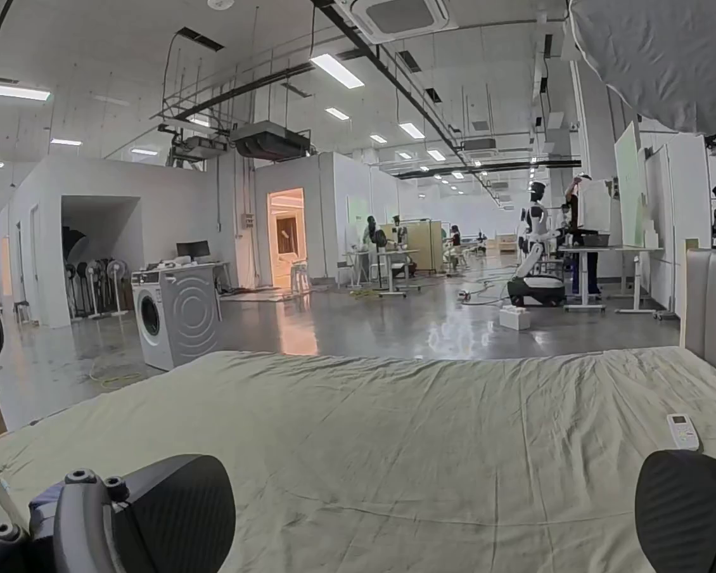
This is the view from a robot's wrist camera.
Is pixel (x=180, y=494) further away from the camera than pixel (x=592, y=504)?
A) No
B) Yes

A

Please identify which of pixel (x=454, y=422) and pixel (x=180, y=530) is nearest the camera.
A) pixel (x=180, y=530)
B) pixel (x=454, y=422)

A

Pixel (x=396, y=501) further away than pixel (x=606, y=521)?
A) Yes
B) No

A

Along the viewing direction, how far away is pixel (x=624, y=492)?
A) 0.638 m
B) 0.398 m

B

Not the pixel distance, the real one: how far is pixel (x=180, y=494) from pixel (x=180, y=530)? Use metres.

0.010 m

